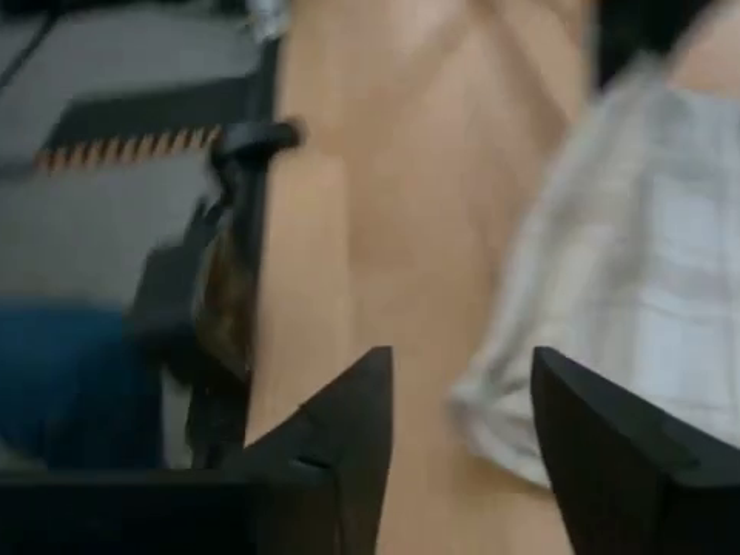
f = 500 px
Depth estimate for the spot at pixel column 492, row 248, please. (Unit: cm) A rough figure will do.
25cm.

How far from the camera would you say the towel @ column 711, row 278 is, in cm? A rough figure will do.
20cm.

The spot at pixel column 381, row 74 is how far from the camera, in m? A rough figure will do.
0.37m.

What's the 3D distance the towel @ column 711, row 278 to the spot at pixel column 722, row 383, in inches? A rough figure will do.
2in.

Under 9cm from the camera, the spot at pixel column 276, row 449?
Yes.

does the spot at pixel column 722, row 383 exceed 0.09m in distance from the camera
Yes.

